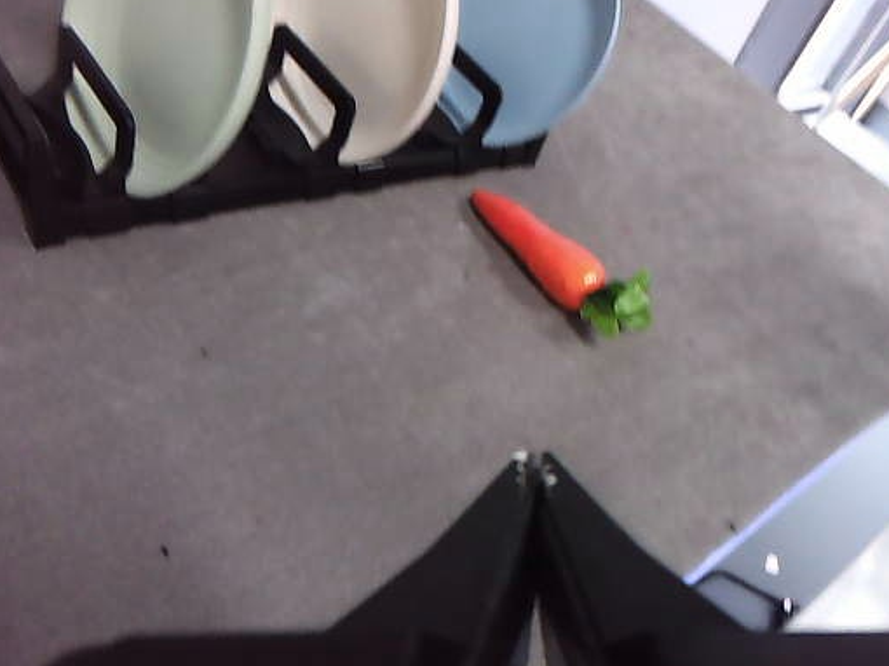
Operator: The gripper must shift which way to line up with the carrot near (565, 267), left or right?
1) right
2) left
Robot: 1) right
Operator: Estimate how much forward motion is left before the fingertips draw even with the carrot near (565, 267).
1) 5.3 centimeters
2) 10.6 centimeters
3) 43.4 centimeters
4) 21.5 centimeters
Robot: 3) 43.4 centimeters
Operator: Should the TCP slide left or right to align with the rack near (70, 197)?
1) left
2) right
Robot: 1) left
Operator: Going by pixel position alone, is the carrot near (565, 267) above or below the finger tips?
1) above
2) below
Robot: 1) above
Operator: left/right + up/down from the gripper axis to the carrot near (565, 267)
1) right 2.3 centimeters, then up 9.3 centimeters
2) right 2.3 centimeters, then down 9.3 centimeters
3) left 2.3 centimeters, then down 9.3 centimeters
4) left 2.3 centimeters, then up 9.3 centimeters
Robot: 2) right 2.3 centimeters, then down 9.3 centimeters
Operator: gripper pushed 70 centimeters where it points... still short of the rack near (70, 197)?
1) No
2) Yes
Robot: 1) No
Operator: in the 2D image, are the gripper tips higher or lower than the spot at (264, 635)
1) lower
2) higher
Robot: 2) higher
